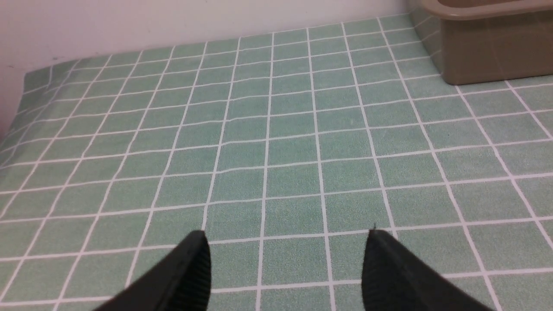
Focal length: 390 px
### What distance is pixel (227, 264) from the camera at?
roughly 28.5 cm

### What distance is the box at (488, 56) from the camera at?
roughly 36.9 cm

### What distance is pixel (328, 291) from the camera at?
roughly 25.9 cm

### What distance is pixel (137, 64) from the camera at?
roughly 55.0 cm

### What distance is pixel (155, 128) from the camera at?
roughly 42.6 cm

